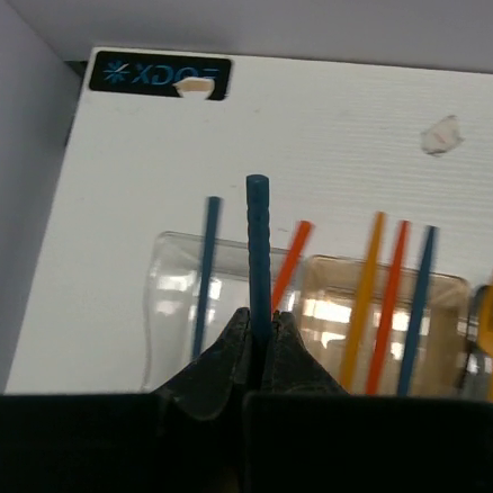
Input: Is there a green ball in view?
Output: No, there is no green ball in view.
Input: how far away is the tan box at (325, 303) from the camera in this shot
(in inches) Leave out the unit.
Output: 10.6
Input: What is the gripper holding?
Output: The gripper is holding a dark blue stick.
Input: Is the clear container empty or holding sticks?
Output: Holding sticks
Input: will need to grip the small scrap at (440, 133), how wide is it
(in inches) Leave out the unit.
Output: 1.1
